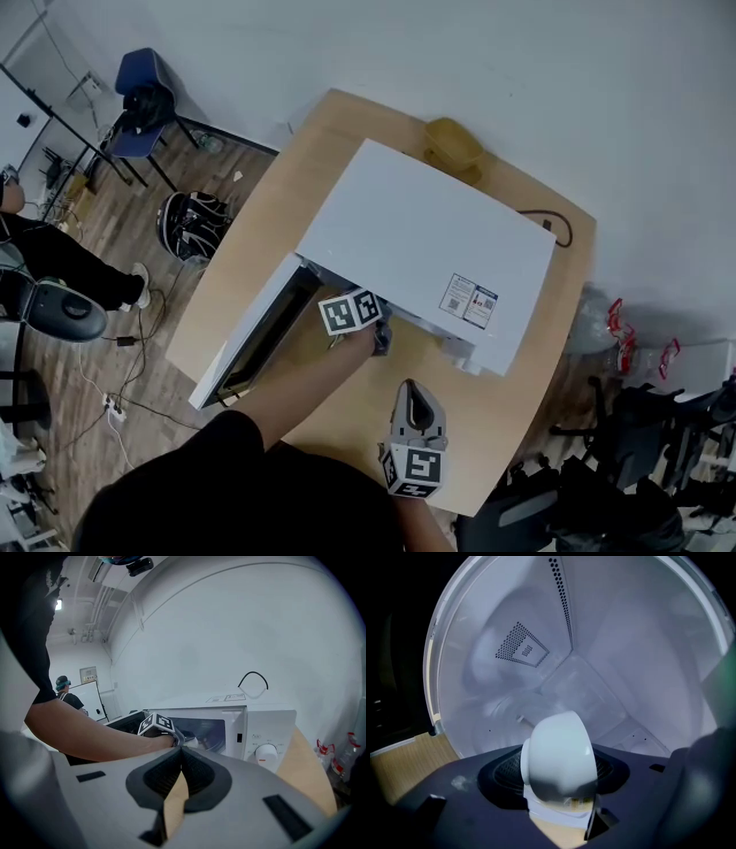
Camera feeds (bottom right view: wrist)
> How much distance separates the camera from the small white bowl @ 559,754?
58 millimeters
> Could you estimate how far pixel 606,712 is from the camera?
241 millimeters
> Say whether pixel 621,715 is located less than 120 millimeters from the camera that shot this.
nope
